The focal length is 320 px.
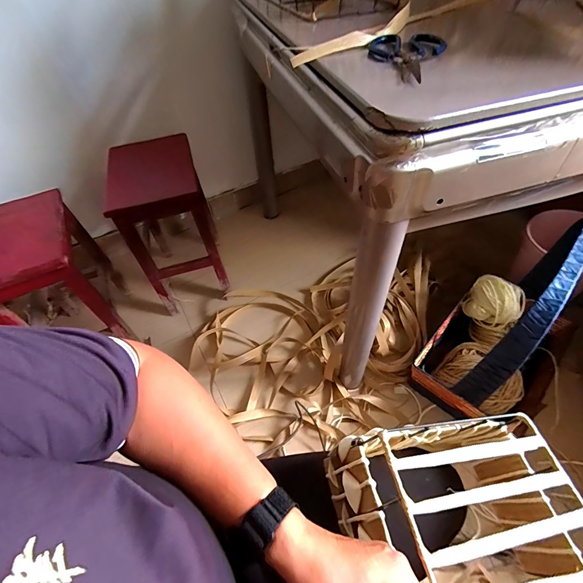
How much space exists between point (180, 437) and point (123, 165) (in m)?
1.085

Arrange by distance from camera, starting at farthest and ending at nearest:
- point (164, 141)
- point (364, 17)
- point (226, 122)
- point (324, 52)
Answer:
1. point (226, 122)
2. point (164, 141)
3. point (364, 17)
4. point (324, 52)

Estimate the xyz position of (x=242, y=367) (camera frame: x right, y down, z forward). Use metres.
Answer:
(-0.154, 0.240, 1.008)

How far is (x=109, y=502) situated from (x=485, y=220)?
1.333 meters

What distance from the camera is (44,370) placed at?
217mm

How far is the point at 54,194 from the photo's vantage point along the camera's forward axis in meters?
0.858

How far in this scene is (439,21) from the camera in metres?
0.741

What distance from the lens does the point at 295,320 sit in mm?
1095

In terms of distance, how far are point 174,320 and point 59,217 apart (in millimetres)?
474

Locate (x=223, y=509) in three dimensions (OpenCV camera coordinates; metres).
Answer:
(-0.055, 0.178, 0.262)

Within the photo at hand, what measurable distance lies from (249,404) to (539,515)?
2.303 feet

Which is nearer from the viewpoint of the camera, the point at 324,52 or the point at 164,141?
the point at 324,52

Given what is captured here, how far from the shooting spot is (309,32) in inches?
23.35

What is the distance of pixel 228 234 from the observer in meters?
1.396

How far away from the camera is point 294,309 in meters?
1.119

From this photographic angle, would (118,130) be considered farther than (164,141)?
Yes

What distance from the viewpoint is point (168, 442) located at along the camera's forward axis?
285 mm

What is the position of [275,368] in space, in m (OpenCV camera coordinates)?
(-0.048, 0.240, 0.994)

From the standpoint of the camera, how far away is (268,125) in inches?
49.23

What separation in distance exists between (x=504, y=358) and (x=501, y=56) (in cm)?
75.1

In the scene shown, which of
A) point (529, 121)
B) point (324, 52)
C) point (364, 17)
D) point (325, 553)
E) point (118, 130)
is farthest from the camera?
point (118, 130)

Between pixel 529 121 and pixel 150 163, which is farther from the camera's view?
pixel 150 163

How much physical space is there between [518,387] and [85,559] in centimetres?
91.5
